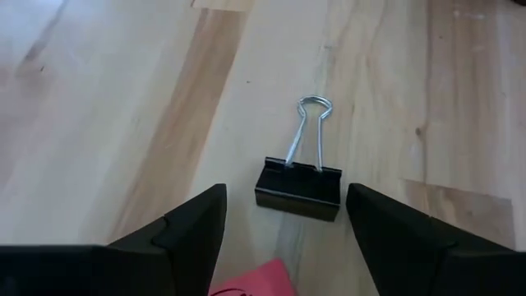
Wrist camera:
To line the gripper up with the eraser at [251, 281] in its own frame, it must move 1.0 inches down.
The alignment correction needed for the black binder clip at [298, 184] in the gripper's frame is 0.1 inches right and 0.2 inches up.
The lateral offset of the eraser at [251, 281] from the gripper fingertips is 0.6 inches left.
